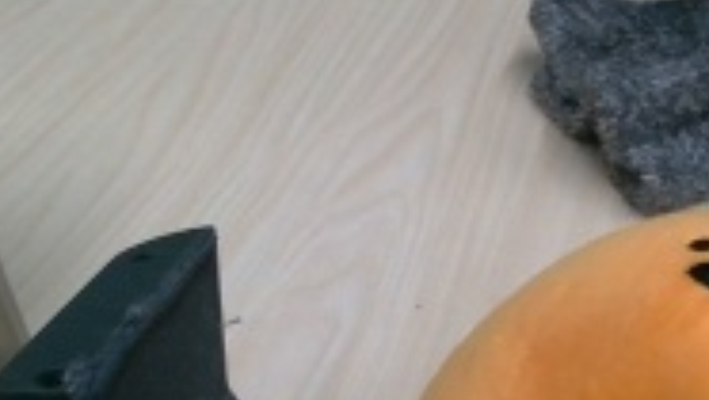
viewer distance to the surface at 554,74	35.4 centimeters.
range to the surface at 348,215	33.0 centimeters.
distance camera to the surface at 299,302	29.9 centimeters.
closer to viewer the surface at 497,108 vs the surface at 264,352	The surface at 264,352.
